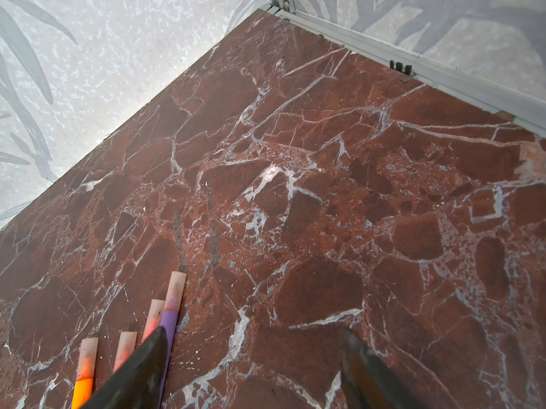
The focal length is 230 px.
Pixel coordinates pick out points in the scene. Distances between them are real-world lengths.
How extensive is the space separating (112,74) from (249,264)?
453 mm

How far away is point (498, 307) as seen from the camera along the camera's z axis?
0.162m

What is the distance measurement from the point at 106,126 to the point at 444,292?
59.5 centimetres

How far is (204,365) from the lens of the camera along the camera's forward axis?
0.197 m

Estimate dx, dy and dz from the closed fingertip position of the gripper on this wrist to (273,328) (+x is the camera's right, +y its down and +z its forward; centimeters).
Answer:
(1.0, 4.6, 10.1)

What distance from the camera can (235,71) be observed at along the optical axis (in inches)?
15.03

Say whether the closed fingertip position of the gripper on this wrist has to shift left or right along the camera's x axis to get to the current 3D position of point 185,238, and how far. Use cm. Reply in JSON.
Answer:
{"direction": "left", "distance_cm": 9.3}

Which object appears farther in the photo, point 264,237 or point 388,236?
point 264,237

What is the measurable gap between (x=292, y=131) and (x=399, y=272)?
0.178 m

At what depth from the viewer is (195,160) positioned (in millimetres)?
319

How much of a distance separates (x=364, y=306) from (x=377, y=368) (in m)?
0.118

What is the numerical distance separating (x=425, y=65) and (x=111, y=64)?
513mm

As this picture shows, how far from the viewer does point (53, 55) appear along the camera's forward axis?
0.358 meters

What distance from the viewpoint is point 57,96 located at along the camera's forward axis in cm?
39.1

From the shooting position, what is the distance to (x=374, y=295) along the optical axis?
0.603ft

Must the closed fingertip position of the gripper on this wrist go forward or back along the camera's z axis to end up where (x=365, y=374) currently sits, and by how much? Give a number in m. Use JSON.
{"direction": "back", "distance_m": 0.020}

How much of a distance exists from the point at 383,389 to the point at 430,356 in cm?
12.6

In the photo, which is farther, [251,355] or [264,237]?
[264,237]

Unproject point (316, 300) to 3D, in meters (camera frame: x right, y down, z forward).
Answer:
(0.034, 0.074, 0.194)

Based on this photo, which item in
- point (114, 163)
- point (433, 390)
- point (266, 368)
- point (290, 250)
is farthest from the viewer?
point (114, 163)

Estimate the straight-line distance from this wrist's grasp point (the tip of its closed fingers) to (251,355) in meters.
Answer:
0.117

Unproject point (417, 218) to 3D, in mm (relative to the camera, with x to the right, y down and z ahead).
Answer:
(115, 11, 198)

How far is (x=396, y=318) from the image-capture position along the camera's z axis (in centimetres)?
17.4

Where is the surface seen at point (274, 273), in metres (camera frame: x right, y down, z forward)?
(0.000, 0.060, 0.214)

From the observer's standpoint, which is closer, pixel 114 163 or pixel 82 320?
pixel 82 320

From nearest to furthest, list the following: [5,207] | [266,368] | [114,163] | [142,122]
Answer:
[266,368] → [114,163] → [142,122] → [5,207]

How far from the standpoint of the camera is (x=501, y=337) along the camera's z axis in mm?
155
